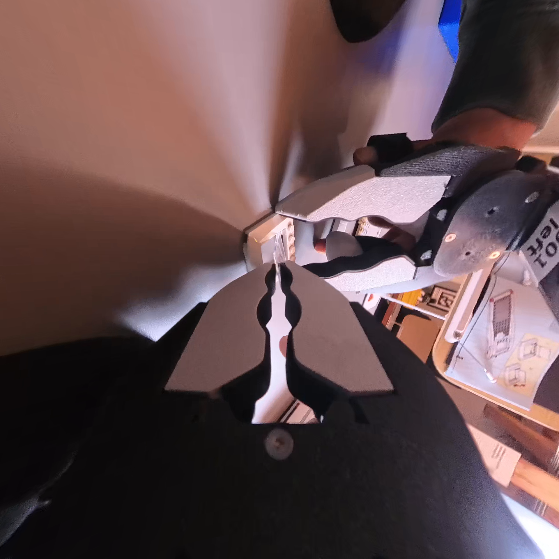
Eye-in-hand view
- does point (203,305) exceed 22 cm in distance from the camera
[A] No
[B] Yes
- [A] No
- From the camera's point of view, how much farther is point (302,147) than point (214,59)?
[A] 14 cm
[B] 21 cm
[C] 6 cm
[D] 9 cm
- [C] 6 cm
- Please identify which of point (349,253) and point (298,73) is nearest the camera.
[A] point (298,73)
[B] point (349,253)
- [A] point (298,73)
- Say which is more distant from the camera: point (366,224) or point (379,265).
[A] point (379,265)
[B] point (366,224)
- [B] point (366,224)
